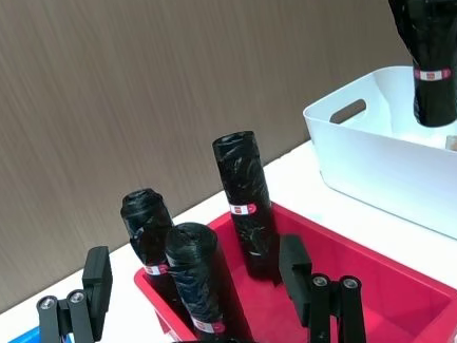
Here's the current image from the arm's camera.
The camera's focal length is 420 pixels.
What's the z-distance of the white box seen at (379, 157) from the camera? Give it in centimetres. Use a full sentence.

From where the picture was taken, the white box seen at (379, 157) is about 46.9 cm away.

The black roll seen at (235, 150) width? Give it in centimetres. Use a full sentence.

To grasp the black roll seen at (235, 150), the gripper must open about 4.3 cm.

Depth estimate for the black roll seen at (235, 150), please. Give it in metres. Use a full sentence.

The z-distance from the camera to the black roll seen at (235, 150) is 0.425 m.

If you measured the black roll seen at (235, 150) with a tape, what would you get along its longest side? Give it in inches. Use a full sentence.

Taking its longest dimension, the black roll seen at (235, 150) measures about 6.4 in.

